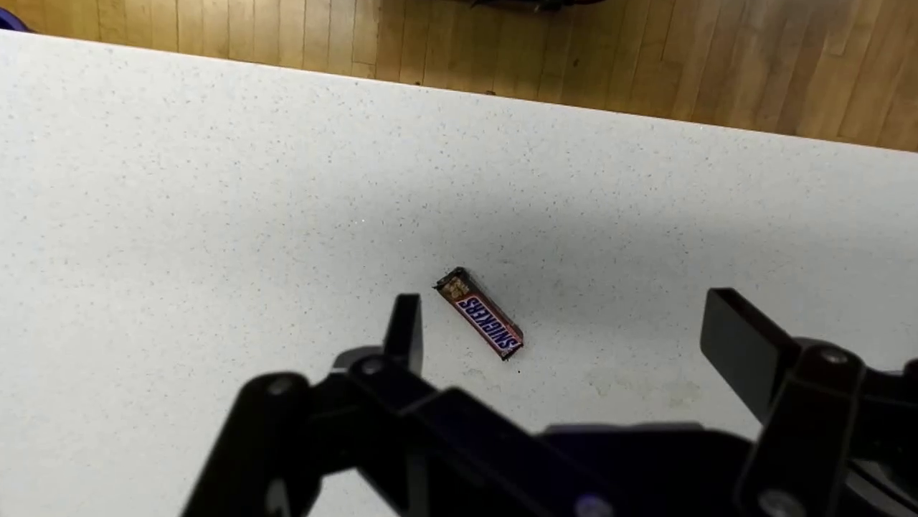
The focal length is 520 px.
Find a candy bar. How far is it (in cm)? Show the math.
Pixel: (480, 314)
Opposite edges: (446, 275), (518, 350)
Size in pixels = √((518 − 446)² + (350 − 275)²) = 104 px
Actual size ≈ 11.2 cm
Depth = focal length × actual size ÷ size in pixels = 520 × 11.2 ÷ 104 = 56.0 cm
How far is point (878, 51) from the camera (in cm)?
134.5
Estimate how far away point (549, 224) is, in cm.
52.6
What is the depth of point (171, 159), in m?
0.48
